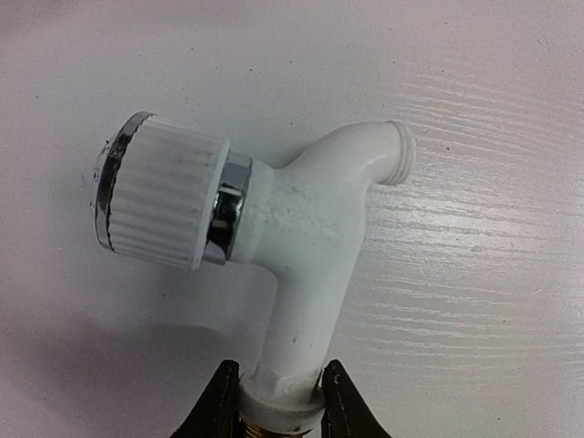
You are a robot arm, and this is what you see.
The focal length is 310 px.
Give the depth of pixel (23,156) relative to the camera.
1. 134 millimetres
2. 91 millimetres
1

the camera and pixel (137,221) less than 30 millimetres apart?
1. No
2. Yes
1

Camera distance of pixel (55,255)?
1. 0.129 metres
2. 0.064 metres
1

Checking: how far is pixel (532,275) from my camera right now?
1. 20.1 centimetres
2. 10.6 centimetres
2

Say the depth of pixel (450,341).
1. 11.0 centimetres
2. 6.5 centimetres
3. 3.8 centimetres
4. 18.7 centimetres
1

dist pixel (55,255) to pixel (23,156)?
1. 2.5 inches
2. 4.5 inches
1

